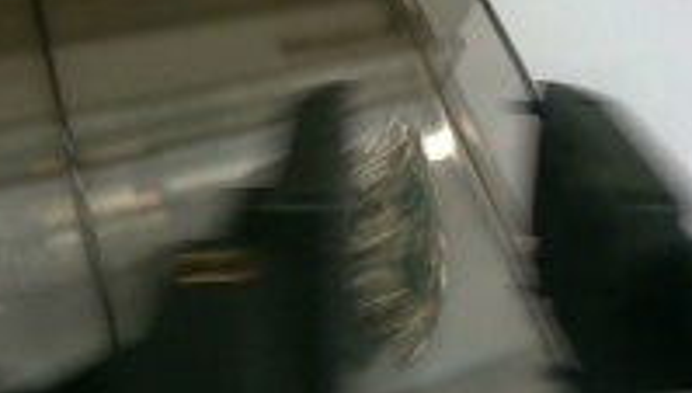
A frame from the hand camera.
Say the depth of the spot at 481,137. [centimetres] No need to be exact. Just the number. 16
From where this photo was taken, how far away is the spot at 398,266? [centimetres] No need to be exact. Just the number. 12
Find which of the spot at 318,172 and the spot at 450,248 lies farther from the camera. spot at 450,248
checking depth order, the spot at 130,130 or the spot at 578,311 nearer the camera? spot at 578,311
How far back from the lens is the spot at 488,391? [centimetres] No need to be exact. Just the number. 13
